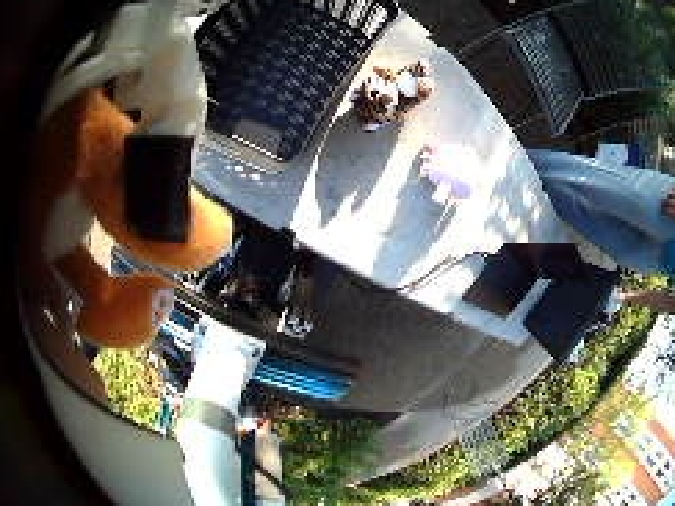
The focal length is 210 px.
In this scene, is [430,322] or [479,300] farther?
[430,322]

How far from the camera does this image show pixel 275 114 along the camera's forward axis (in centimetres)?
37.5

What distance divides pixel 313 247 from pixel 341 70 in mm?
404

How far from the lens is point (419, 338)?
1.379 meters

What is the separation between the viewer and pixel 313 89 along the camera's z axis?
0.356 m

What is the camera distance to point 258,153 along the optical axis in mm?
381

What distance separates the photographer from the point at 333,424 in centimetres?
169.4

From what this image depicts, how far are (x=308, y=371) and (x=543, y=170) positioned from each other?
0.979 meters

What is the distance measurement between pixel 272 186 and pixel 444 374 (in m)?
2.071

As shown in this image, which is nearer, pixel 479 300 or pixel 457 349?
pixel 479 300

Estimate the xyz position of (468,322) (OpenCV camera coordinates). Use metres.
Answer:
(0.499, 0.286, 0.690)

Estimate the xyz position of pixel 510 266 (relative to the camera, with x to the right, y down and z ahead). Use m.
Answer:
(0.597, 0.061, 0.566)

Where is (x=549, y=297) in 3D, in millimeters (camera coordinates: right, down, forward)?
(955, 236, 631)

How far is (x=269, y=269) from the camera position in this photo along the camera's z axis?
0.705m

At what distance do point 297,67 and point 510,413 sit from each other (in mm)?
5125

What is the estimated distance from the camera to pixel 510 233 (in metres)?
0.526

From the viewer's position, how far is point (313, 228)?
1.629 feet

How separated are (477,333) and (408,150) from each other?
1711 mm

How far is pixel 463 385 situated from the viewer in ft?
5.887

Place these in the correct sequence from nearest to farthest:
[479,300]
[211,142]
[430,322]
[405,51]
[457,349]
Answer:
[211,142]
[405,51]
[479,300]
[430,322]
[457,349]

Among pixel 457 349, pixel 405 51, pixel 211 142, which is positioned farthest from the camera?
pixel 457 349

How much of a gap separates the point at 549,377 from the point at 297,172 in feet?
15.346

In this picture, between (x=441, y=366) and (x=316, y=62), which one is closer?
(x=316, y=62)
